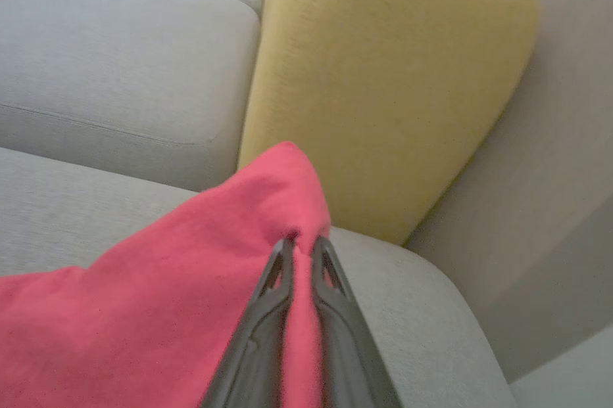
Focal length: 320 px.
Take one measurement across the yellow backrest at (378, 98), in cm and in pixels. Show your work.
Real span: about 32.4 cm
Edges: (250, 94), (505, 103)
Span in pixels = sqrt((505 - 250)^2 + (103 - 94)^2) = 255 px
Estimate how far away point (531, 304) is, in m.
0.40
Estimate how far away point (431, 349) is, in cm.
29.4
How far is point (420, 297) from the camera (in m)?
0.35
